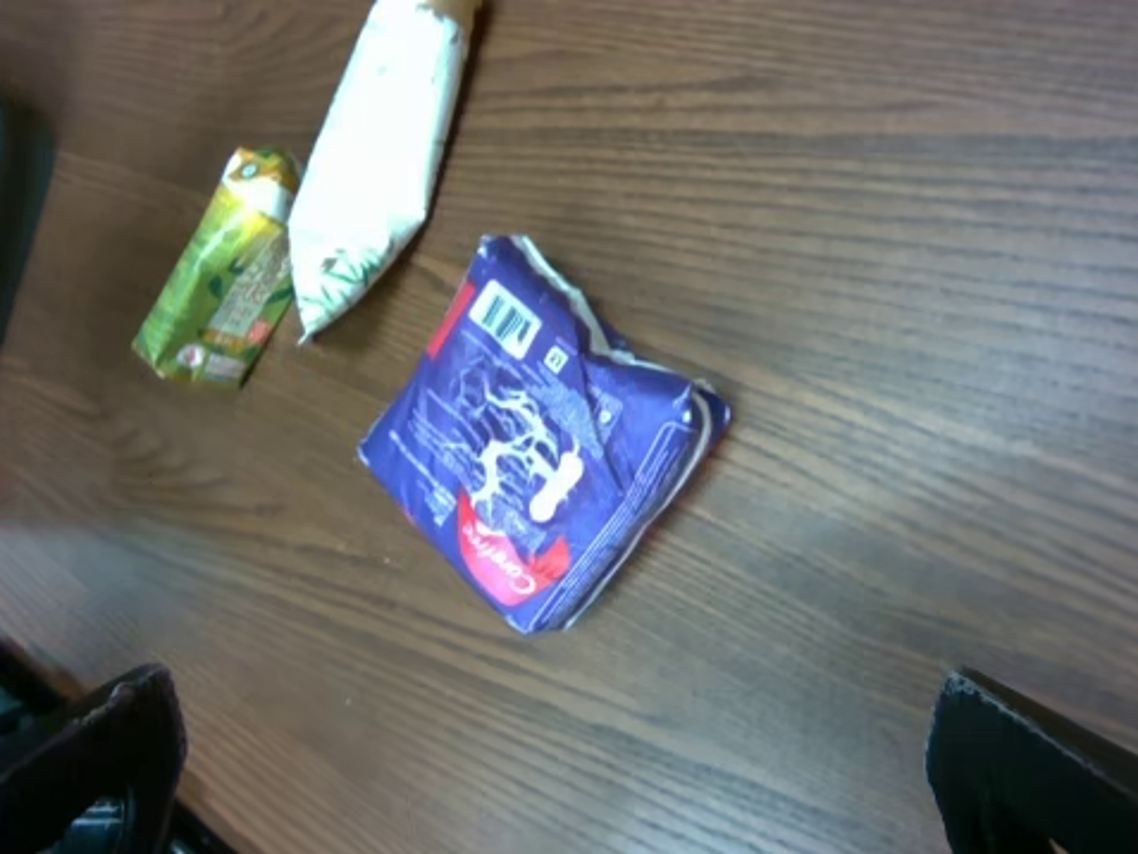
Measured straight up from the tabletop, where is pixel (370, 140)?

It's 40 mm up.

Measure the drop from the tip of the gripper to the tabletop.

I'd estimate 252 mm.

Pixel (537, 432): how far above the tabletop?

Its height is 61 mm.

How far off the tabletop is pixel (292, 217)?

Its height is 42 mm.

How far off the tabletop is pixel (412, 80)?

Its height is 37 mm.

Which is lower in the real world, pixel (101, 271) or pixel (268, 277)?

Pixel (101, 271) is lower.

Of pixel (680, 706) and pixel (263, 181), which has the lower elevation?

Pixel (680, 706) is lower.

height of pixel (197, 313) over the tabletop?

It's 50 mm up.

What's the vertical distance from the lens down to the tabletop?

It's 338 mm up.

